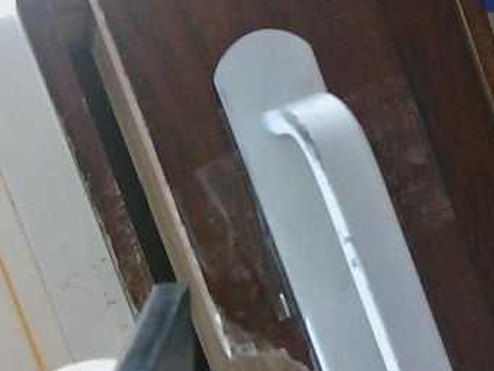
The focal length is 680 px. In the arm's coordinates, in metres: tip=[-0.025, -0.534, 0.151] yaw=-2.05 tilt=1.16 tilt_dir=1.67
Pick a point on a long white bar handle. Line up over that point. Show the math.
Long white bar handle: pixel (340, 232)
Where the gripper would land: (372, 287)
Gap right in the picture ≈ -0.010 m
Gap up in the picture ≈ 0.011 m
Picture right, in the arm's axes = (cos(yaw), sin(yaw)) = (cos(-2.05), sin(-2.05)) = (-0.461, -0.887)
Picture up, in the arm's axes = (-sin(yaw), cos(yaw)) = (0.887, -0.461)
Move = gap right · picture right + gap up · picture up = -0.010 · (-0.461, -0.887) + 0.011 · (0.887, -0.461) = (0.014, 0.004) m
New position = tip + move = (-0.025, -0.534) + (0.014, 0.004) = (-0.011, -0.530) m
Length of the move = √(0.014² + 0.004²) = 0.015 m
Lined up to begin with (within 0.02 m)? 0.015 < 0.02, so yes
